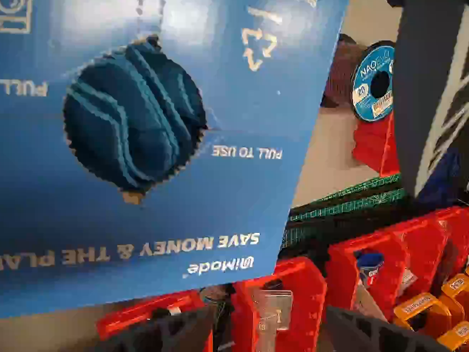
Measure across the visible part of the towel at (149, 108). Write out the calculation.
True size ≈ 5.5 cm
Opposite edges: (75, 155), (193, 81)
Apparent size = √((193 − 75)² + (155 − 81)²) = 139 px
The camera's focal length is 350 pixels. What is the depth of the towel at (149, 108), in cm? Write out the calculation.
Distance from the camera = focal length × true size ÷ apparent size = 350 × 5.5 ÷ 139 = 13.8 cm
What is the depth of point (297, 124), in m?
0.17
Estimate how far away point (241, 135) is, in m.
0.16
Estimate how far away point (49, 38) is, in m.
0.10
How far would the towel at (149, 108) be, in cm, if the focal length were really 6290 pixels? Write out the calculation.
Distance from the camera = focal length × true size ÷ apparent size = 6290 × 5.5 ÷ 139 = 248.9 cm
